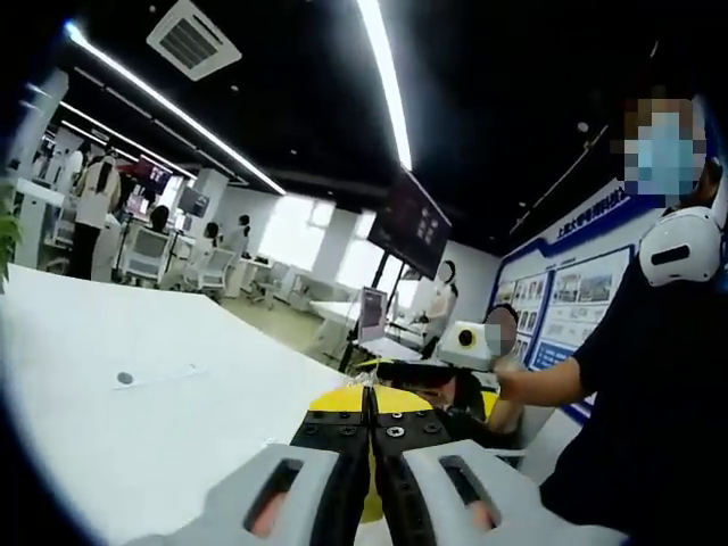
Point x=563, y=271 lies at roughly 1.80 m from the camera.
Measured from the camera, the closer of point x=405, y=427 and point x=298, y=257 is point x=405, y=427.
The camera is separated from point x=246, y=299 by 4.15 m.
